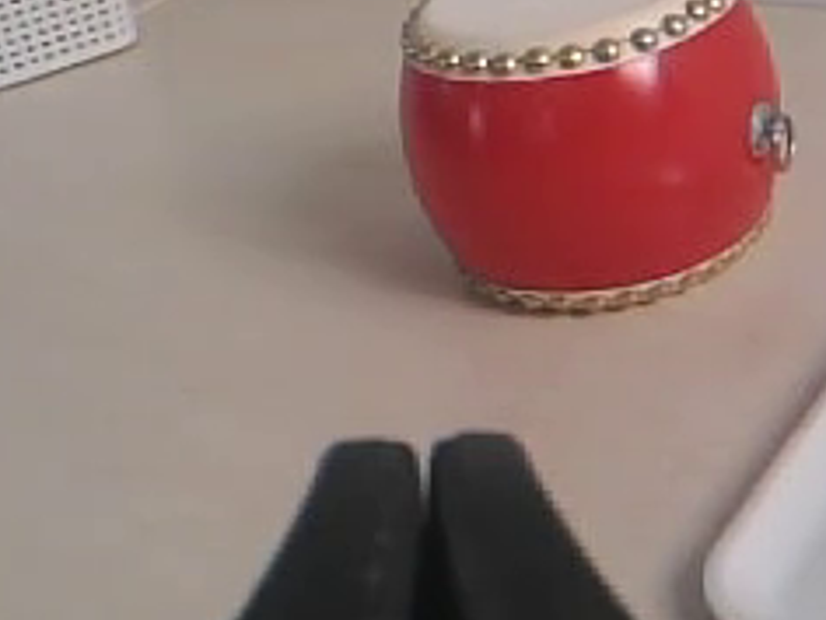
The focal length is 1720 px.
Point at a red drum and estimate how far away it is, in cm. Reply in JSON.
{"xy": [593, 103], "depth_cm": 57.3}
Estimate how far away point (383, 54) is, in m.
0.926
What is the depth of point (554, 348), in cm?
59.9
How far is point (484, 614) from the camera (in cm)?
9.1
